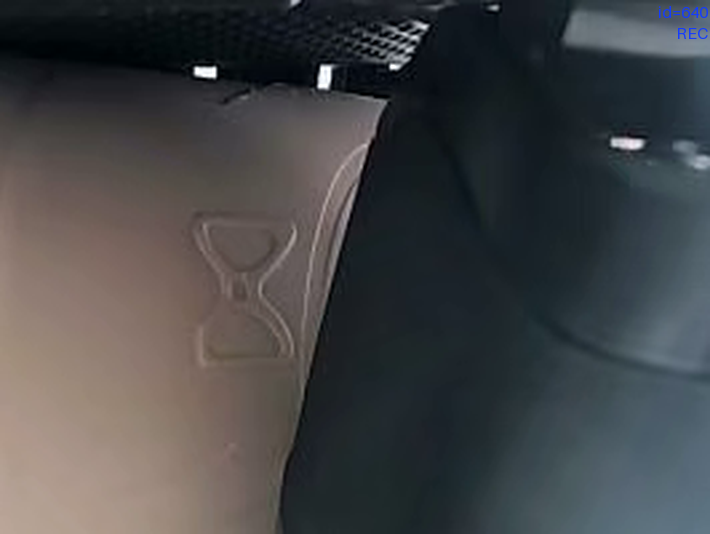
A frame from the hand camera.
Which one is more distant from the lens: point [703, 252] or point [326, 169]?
point [326, 169]
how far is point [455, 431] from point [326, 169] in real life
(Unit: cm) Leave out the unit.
3.6
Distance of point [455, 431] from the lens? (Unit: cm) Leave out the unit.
7.0
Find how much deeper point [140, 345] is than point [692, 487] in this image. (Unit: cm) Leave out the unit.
2.1
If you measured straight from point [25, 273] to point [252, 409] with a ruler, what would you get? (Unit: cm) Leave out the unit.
3.0
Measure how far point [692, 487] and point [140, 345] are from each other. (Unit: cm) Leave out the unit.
5.4
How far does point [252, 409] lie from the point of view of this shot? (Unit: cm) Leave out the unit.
9.2
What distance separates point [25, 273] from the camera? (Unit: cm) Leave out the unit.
8.5
